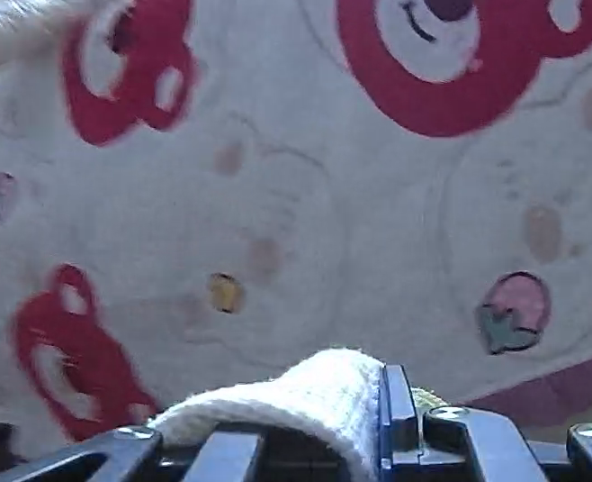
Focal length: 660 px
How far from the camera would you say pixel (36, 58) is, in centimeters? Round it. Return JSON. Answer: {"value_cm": 77}
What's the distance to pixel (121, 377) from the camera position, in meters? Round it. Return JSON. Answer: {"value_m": 0.78}
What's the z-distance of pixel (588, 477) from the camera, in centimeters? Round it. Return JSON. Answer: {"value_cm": 8}
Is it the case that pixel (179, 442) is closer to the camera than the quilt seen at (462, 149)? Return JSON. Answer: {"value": true}
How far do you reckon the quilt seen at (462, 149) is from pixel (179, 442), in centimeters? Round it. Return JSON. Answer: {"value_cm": 48}
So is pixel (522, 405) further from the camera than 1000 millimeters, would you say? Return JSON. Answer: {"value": false}
